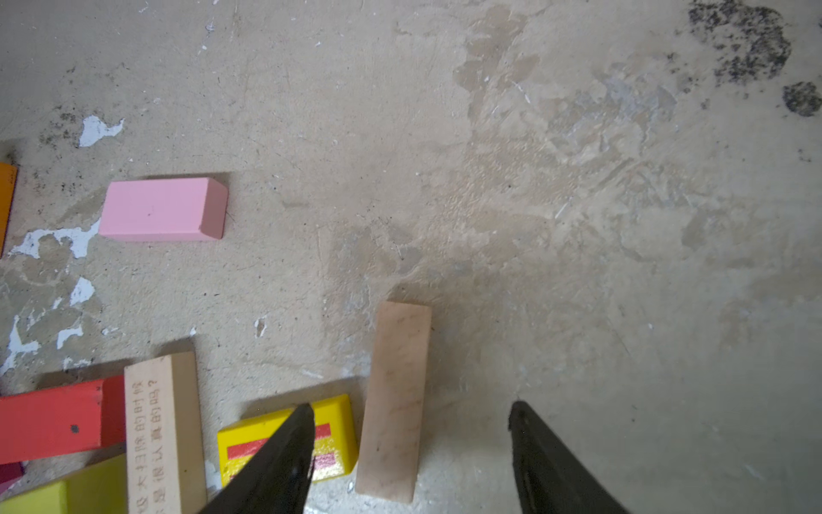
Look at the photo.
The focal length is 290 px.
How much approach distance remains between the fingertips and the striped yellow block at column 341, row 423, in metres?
0.021
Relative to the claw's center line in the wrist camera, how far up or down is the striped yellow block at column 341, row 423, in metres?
down 0.032
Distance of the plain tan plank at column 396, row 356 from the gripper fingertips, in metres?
0.037
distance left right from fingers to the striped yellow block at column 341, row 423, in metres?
left 0.029
